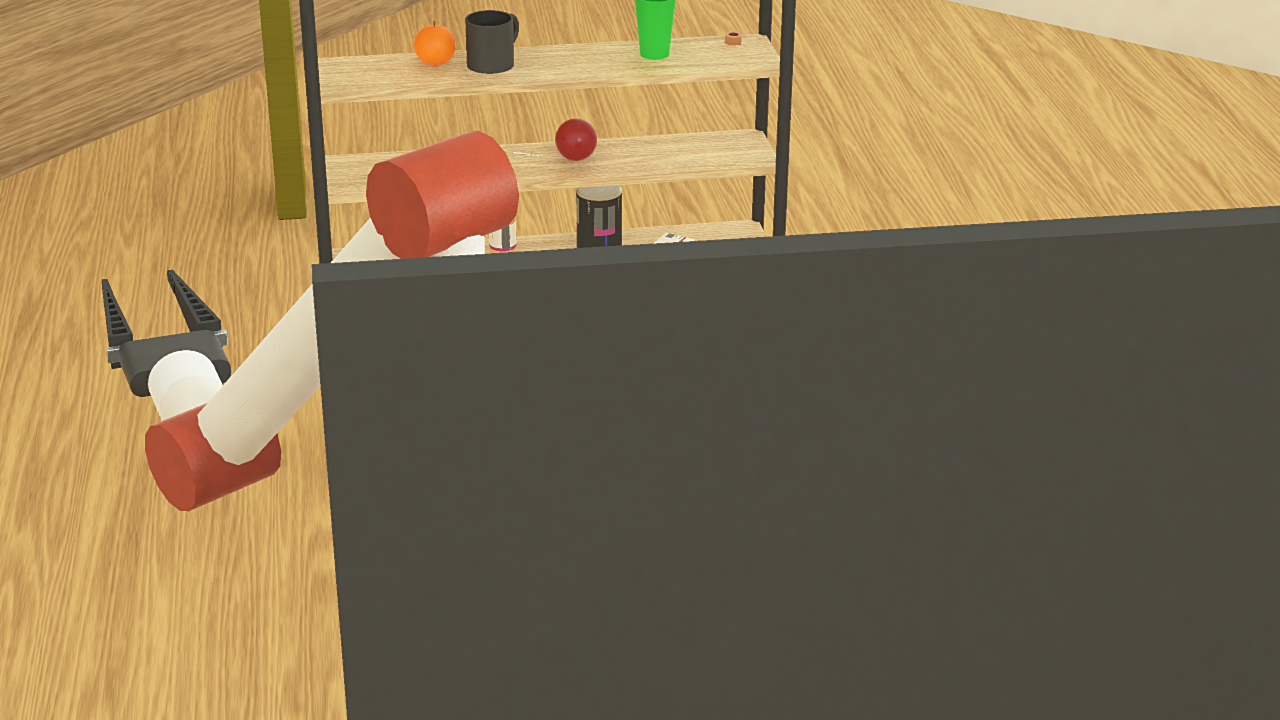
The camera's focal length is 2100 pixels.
the depth at point (171, 326)?
a. 8.30 m
b. 1.84 m
c. 17.63 m
d. 3.91 m
d
I'm trying to figure out if point (1029, 449) or point (782, 91) is closer to the camera. Which?
a. point (1029, 449)
b. point (782, 91)
a
what depth is point (819, 7) at
a. 5.42 m
b. 2.81 m
a
What's the distance from my viewpoint to point (235, 57)?
a. 10.21 m
b. 21.10 m
c. 43.61 m
d. 4.94 m
d
Determine whether point (43, 376) is positioned at a distance of less than 6 m from the camera.
a. No
b. Yes
b
how far is it point (171, 326) to point (43, 376)
a. 0.27 m
b. 0.43 m
a
